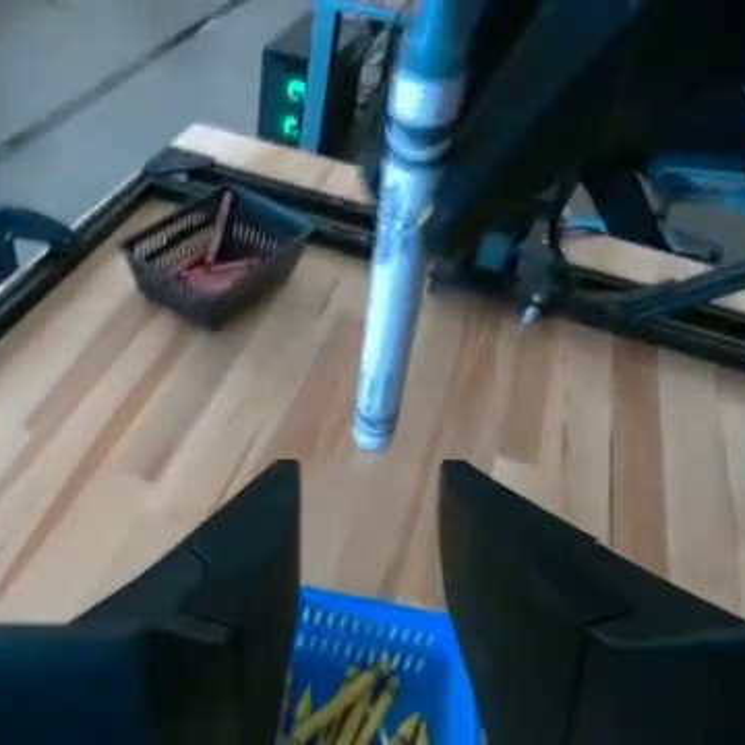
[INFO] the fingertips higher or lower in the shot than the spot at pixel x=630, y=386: lower
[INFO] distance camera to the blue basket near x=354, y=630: 37.7 cm
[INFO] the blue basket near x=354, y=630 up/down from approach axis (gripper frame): 20.6 cm down
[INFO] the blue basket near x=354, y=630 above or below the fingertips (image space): below
